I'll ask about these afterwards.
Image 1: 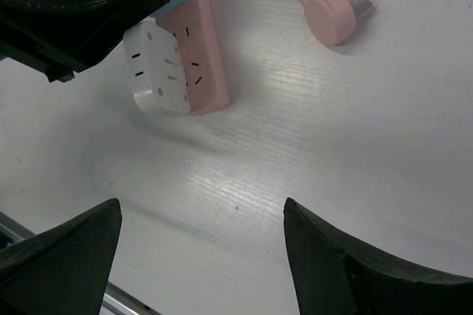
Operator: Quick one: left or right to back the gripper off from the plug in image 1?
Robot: Left.
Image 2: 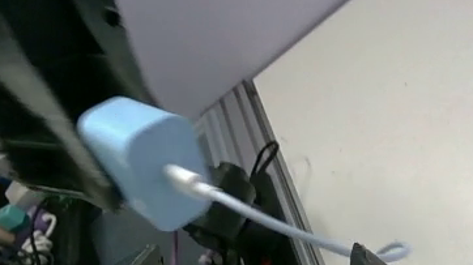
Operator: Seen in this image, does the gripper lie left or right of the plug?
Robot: Right.
